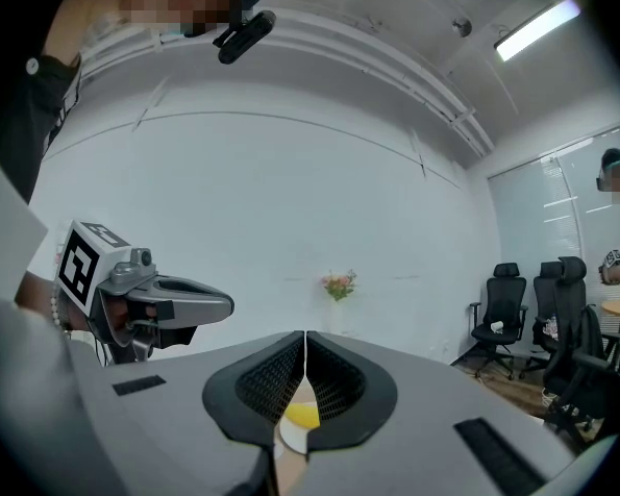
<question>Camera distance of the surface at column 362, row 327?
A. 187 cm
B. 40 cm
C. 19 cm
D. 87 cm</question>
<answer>D. 87 cm</answer>
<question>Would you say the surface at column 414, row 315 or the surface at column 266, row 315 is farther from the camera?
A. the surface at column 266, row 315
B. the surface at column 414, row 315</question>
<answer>B. the surface at column 414, row 315</answer>
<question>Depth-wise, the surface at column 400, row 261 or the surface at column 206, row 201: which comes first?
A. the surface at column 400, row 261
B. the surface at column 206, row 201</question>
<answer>B. the surface at column 206, row 201</answer>
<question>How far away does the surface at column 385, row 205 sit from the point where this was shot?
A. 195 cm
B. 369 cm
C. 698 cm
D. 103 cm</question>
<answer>D. 103 cm</answer>
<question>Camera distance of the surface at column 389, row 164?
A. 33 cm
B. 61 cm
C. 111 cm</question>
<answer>C. 111 cm</answer>
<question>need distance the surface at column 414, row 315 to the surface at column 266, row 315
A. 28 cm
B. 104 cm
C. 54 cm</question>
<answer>B. 104 cm</answer>
